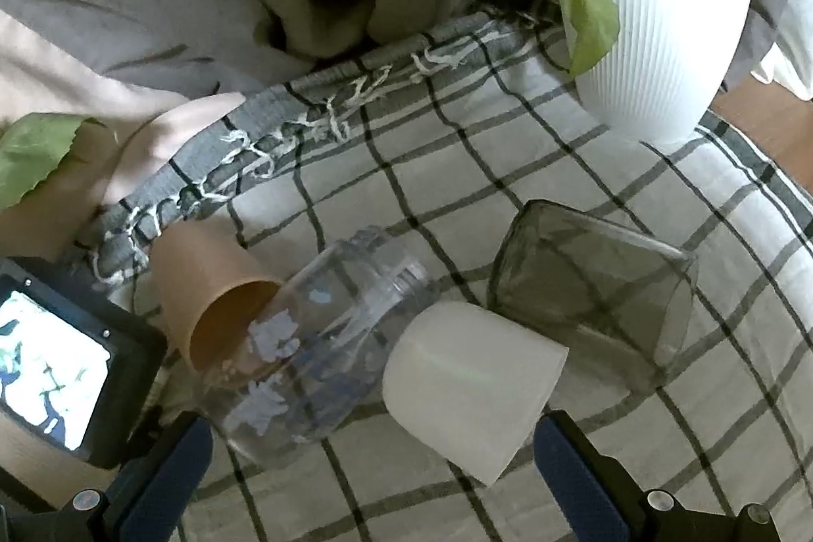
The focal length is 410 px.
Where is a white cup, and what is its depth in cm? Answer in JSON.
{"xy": [469, 381], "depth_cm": 14.7}
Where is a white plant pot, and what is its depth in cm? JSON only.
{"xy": [637, 98], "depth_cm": 20.3}
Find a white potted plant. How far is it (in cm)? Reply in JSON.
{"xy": [629, 10], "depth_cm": 14.3}
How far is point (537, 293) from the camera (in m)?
0.165
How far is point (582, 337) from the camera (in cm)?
15.5
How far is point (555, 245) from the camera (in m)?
0.169
